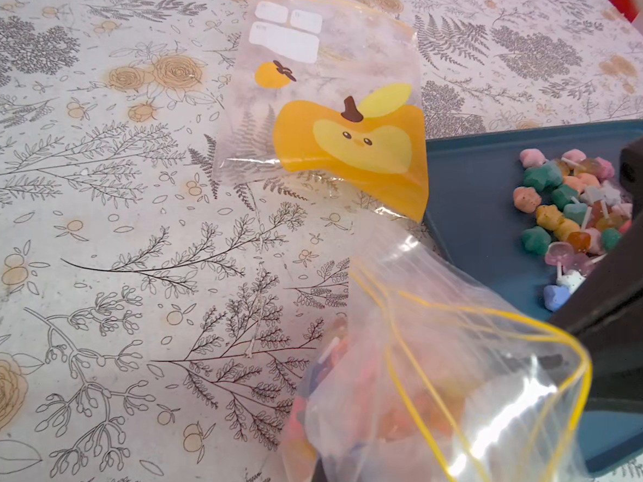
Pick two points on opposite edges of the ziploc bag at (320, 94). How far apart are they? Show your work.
Real size ~ 17.3 cm
Opposite edges: (232, 77), (422, 114)
Size in pixels = sqrt((422 - 232)**2 + (114 - 77)**2) = 194 px
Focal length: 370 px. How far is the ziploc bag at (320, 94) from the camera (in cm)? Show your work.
Distance from the camera = focal length * real size / size in pixels = 370 * 17.3 / 194 = 33.0 cm
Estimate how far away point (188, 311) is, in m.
0.229
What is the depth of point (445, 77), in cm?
41.1
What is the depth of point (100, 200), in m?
0.249
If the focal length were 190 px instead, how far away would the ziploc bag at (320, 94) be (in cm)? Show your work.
Distance from the camera = focal length * real size / size in pixels = 190 * 17.3 / 194 = 16.9 cm
